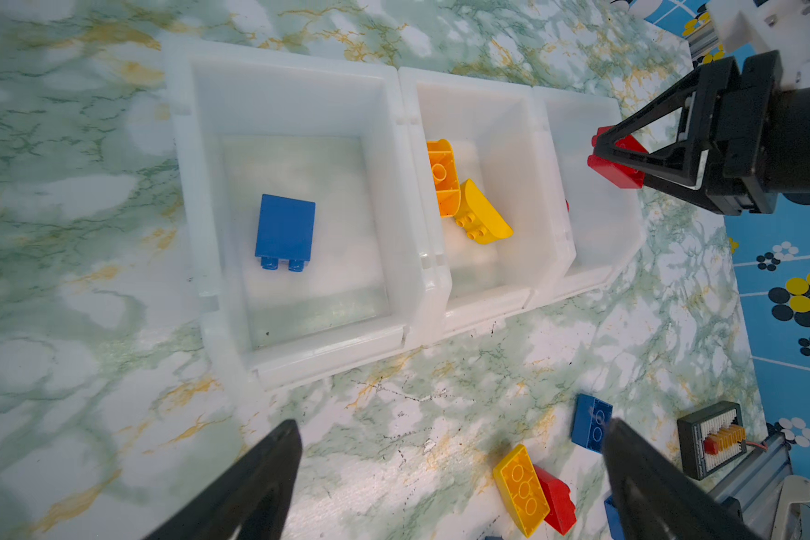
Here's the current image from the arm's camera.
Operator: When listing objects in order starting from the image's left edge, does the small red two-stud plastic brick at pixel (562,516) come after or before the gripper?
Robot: after
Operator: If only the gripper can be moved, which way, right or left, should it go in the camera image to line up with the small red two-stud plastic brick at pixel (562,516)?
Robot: right
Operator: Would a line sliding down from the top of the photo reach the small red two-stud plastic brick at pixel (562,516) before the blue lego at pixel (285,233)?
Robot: no
